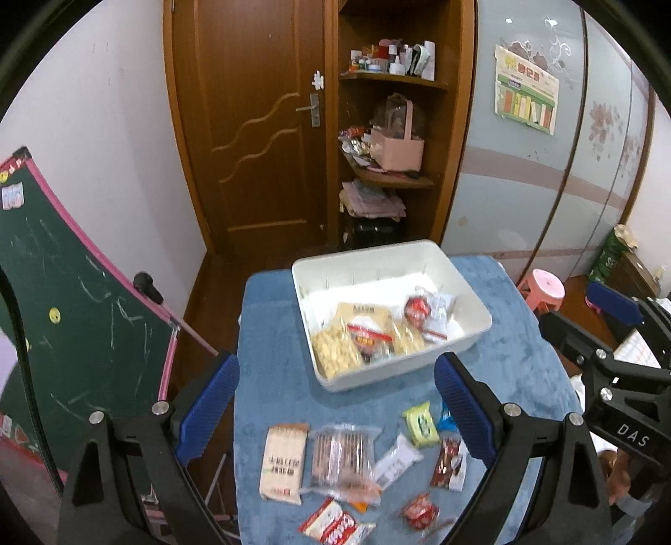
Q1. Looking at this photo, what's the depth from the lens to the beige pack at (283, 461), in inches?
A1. 12.0

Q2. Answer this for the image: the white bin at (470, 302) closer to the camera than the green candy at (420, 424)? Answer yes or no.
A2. No.

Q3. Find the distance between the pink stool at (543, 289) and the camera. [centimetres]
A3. 107.6

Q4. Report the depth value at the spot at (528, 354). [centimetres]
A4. 42.3

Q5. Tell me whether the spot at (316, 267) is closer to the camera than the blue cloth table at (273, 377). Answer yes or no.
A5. No.

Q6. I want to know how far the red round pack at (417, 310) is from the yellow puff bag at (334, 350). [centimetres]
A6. 16.0

